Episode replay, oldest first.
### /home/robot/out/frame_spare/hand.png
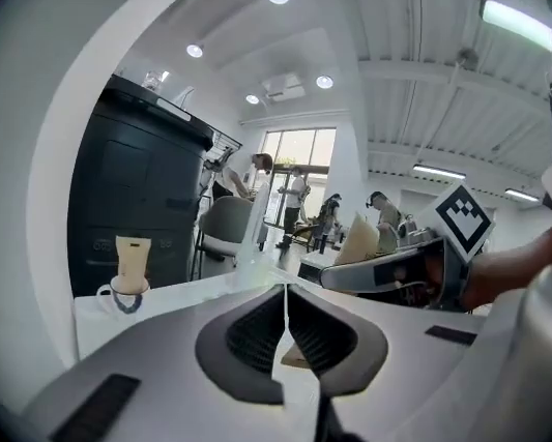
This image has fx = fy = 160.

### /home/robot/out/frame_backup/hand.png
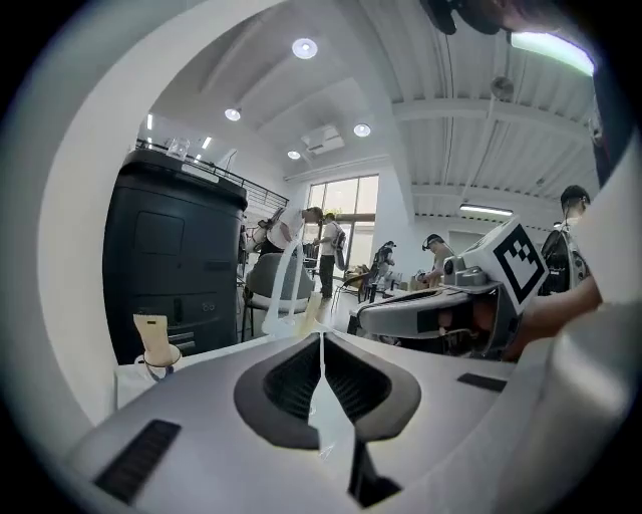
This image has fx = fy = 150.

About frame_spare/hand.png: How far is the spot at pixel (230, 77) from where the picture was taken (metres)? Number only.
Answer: 3.87
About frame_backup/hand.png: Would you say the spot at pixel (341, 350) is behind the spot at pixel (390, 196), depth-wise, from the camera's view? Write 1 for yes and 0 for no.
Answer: 0
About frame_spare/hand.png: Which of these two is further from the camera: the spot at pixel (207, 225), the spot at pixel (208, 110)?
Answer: spot at pixel (208, 110)
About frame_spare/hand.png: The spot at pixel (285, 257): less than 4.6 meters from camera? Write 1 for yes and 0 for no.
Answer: 1
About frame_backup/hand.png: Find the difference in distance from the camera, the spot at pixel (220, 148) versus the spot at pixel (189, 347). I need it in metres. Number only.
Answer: 3.49
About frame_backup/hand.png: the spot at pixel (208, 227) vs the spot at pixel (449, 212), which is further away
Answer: spot at pixel (449, 212)
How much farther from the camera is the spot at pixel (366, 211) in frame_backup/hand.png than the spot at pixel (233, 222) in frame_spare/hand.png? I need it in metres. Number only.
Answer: 4.01
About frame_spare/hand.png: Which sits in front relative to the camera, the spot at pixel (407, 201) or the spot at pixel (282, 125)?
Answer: spot at pixel (407, 201)
